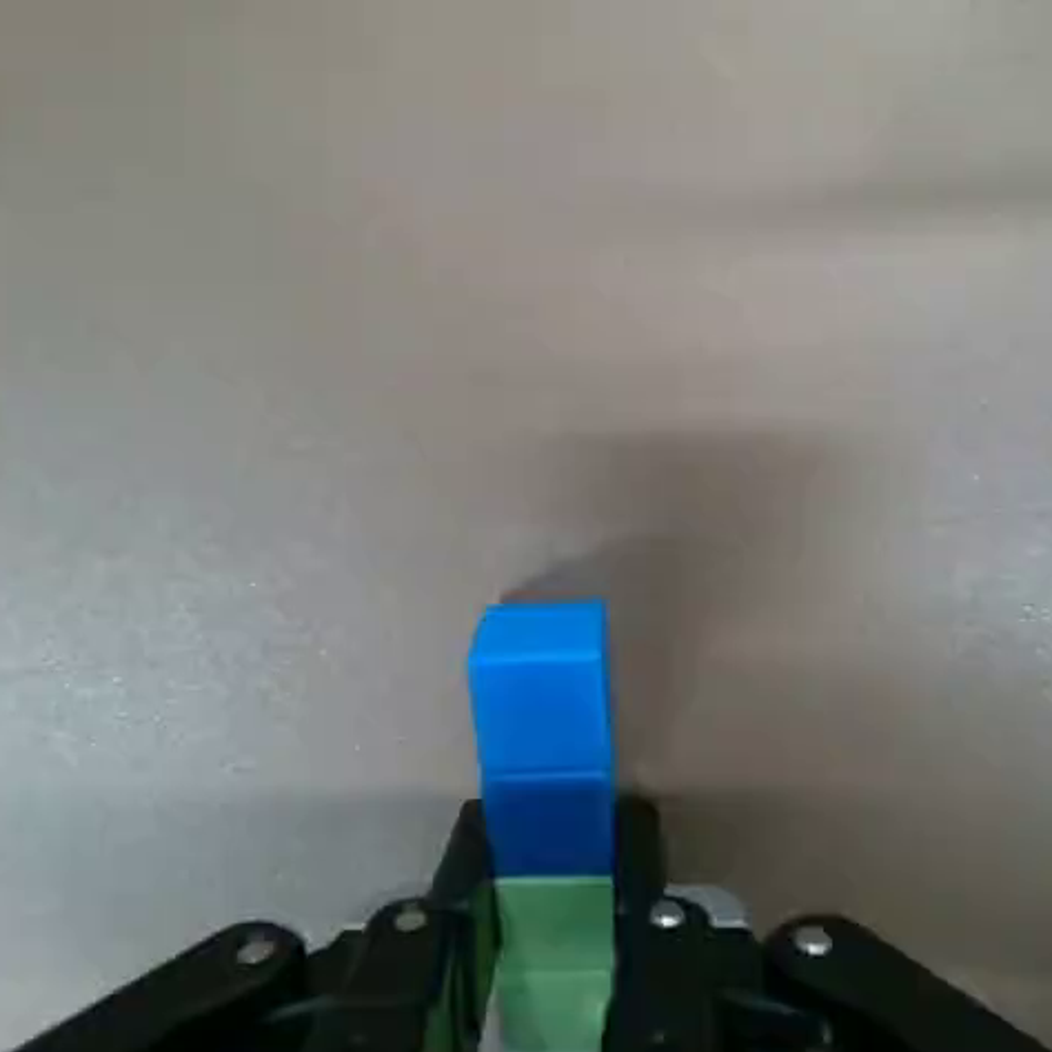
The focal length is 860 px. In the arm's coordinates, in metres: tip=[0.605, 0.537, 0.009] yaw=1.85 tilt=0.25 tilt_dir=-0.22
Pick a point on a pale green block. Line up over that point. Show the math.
Pale green block: at (558, 919)
Spot straight below the gripper: (566, 837)
Offset right in the picture ≈ 0.003 m
Offset up in the picture ≈ 0.003 m
Picture right, in the arm's axes = (cos(yaw), sin(yaw)) = (cos(1.85), sin(1.85)) = (-0.276, 0.961)
Picture up, in the arm's axes = (-sin(yaw), cos(yaw)) = (-0.961, -0.276)
Move = offset right · picture right + offset up · picture up = 0.003 · (-0.276, 0.961) + 0.003 · (-0.961, -0.276) = (-0.004, 0.002) m
Goal = tip + move = (0.605, 0.537) + (-0.004, 0.002) = (0.601, 0.539) m
Length of the move = √((-0.004)² + 0.002²) = 0.004 m
Lined up to begin with (within 0.02 m)? 0.004 < 0.02, so yes
